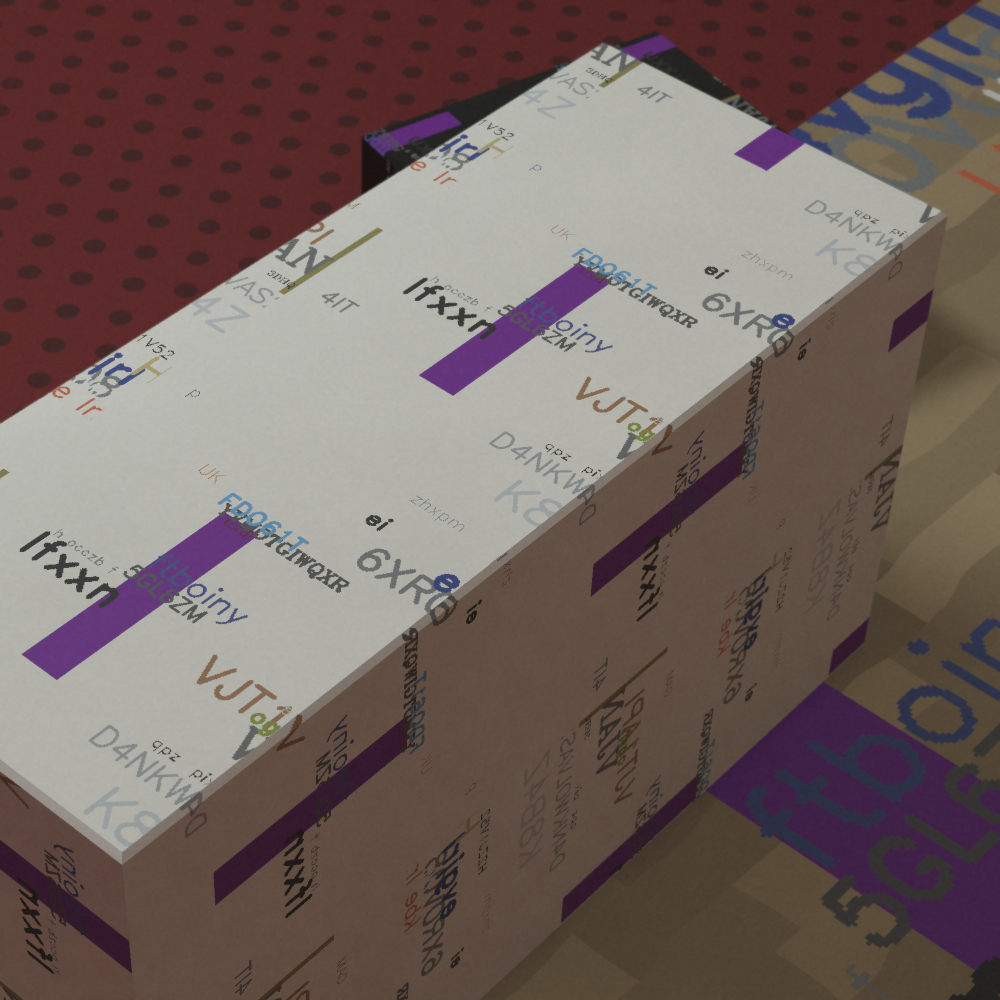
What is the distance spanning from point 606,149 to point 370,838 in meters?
0.115

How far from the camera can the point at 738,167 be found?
0.386 metres

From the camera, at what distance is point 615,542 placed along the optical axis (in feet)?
1.133

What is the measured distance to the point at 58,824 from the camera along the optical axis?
292 millimetres

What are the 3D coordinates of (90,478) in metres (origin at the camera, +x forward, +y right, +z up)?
(0.330, -0.052, 0.003)

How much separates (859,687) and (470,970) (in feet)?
0.310

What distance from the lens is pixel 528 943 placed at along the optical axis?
15.32 inches

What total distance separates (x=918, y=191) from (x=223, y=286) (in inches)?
8.71

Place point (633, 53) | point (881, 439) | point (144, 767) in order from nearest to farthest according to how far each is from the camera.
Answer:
1. point (144, 767)
2. point (881, 439)
3. point (633, 53)

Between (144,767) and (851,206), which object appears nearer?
(144,767)

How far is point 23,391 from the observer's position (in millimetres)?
482

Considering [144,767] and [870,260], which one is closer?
[144,767]

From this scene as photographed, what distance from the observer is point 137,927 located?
29.5cm

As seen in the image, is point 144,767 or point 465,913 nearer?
point 144,767

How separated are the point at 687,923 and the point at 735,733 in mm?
33

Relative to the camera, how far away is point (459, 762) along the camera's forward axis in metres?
0.340

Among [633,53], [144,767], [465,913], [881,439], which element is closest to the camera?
[144,767]

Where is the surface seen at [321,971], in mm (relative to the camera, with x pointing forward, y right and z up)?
(338, -23, -61)

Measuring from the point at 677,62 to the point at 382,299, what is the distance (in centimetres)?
17.9

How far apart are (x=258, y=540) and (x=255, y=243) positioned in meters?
0.203

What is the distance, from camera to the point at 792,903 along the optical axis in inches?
15.80

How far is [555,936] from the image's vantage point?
395 mm

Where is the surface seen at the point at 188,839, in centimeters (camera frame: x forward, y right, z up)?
(29.5, -3.5, -3.8)
